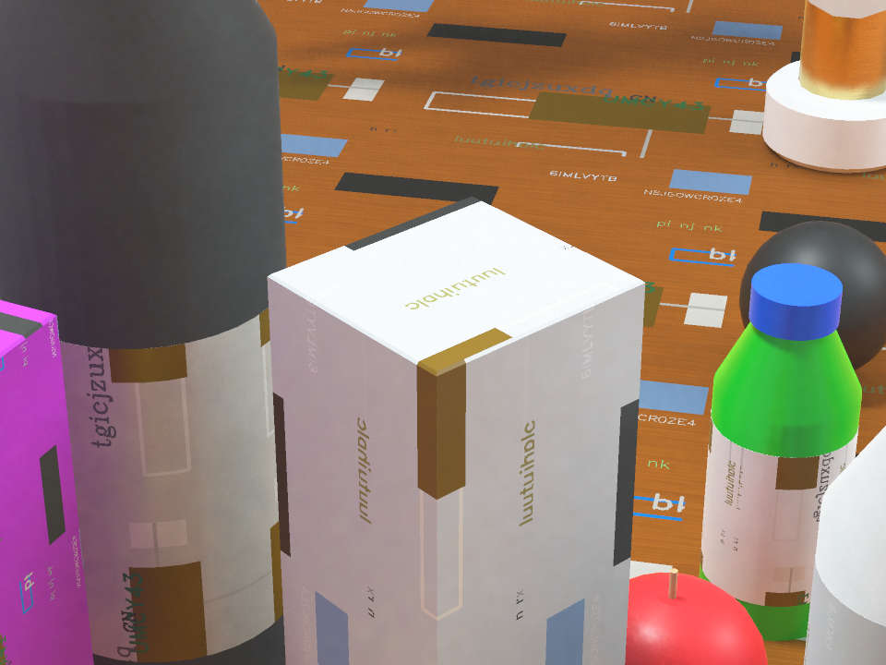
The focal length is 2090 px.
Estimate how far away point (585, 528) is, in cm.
59.0
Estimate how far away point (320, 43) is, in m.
1.23
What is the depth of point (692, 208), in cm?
103.6
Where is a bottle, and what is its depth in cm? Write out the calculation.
Pixel: (778, 446)
Edges: (766, 639), (798, 264)
Size in pixels = √((798 - 766)² + (639 - 264)²) = 376 px
True size ≈ 13.5 cm
Distance = focal length · true size / size in pixels = 2090 · 13.5 / 376 = 75.0 cm
